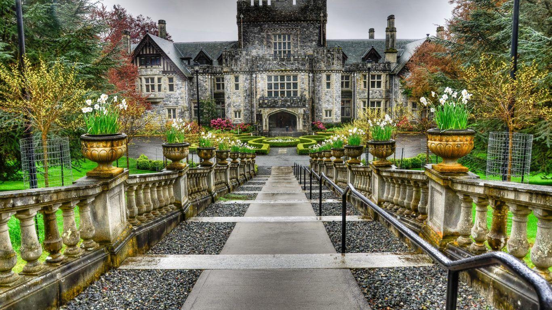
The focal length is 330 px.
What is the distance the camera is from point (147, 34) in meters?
39.5

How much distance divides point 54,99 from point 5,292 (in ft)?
31.2

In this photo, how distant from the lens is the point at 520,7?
474 inches

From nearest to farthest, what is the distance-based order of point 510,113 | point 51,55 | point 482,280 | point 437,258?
point 437,258, point 482,280, point 510,113, point 51,55

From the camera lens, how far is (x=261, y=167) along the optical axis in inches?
909

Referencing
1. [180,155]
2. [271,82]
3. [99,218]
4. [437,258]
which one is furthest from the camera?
[271,82]

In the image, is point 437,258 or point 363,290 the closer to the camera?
point 437,258

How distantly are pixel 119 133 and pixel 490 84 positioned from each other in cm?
1039

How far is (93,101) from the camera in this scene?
1398 centimetres

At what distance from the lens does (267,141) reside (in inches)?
1303

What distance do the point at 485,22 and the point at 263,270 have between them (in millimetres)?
15157

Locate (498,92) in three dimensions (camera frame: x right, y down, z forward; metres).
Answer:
(6.23, -1.76, 9.35)

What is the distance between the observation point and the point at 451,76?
1909 centimetres

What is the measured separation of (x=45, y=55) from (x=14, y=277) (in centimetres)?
1328

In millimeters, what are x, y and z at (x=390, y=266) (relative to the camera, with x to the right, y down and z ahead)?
(1334, 1292, 3881)

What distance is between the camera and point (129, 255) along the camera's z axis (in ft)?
14.4

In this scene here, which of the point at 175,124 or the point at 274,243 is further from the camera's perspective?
the point at 175,124

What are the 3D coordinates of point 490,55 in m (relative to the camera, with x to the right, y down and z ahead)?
(8.87, -4.13, 13.81)

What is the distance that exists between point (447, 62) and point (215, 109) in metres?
28.0

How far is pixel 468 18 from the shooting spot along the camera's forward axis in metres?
19.7

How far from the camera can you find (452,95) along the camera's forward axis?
14.6 feet

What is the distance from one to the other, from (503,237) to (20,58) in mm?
10400

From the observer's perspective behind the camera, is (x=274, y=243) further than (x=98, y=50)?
No
